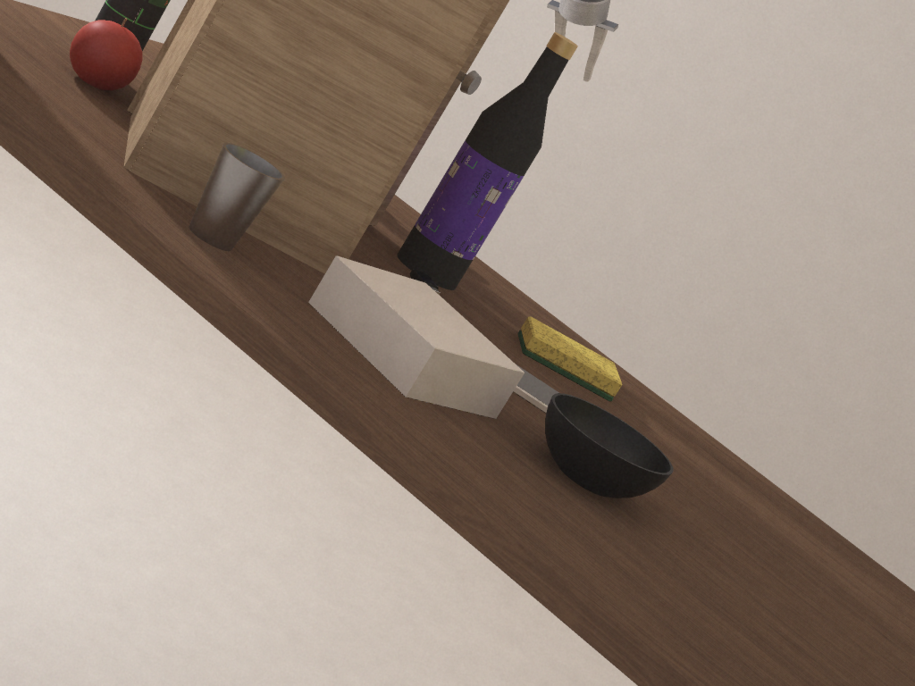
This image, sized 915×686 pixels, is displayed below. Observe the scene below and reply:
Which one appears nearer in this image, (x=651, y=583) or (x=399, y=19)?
(x=651, y=583)

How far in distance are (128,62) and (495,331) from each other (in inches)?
19.21

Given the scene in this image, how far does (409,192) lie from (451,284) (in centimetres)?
300.3

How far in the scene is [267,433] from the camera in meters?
4.475

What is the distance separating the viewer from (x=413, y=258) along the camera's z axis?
2.404 meters

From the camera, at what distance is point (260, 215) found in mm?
2165

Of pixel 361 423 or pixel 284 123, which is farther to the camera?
pixel 284 123

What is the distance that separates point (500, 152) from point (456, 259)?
0.130 meters

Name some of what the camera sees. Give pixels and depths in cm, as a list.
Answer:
- sponge (569,358): 234.6 cm
- bottle (484,174): 237.1 cm

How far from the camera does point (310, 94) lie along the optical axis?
212.9 centimetres

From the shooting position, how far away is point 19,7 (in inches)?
98.61

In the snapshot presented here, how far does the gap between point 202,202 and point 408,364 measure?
0.265 metres

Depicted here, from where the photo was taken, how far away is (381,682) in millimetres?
3679

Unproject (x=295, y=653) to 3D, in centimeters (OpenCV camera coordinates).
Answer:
(-26.7, 51.1, 359.7)

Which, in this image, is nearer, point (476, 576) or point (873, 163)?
point (476, 576)

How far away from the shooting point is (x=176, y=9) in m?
5.538

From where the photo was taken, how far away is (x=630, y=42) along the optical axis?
5207 millimetres

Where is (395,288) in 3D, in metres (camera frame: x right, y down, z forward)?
(-0.059, -0.051, 2.060)
